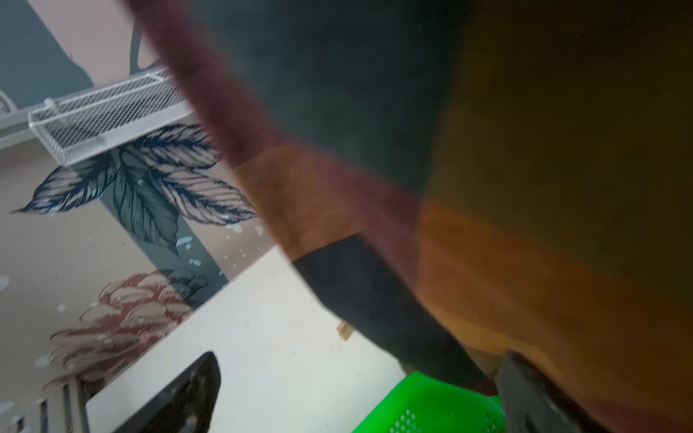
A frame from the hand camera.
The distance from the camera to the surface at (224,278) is 65.9 cm.
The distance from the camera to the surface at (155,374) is 48.2 cm.
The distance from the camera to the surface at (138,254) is 52.7 cm.
